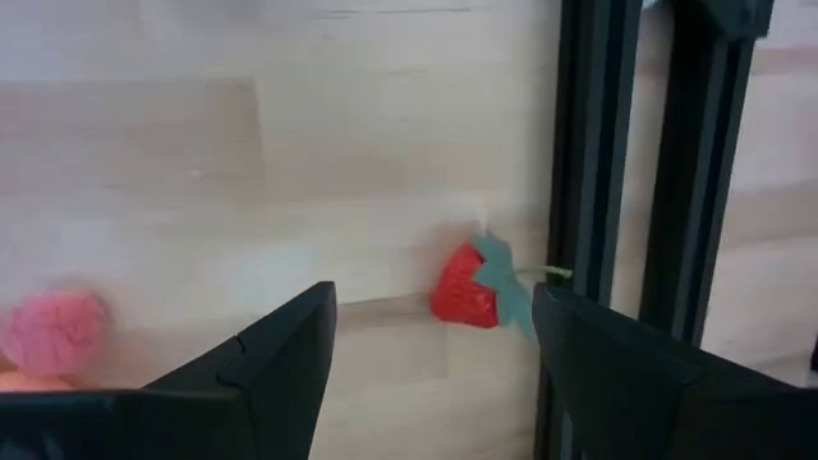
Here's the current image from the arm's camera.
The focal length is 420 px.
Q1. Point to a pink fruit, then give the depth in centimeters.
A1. 46,334, 13.0 cm

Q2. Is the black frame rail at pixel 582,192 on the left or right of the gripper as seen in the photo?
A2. right

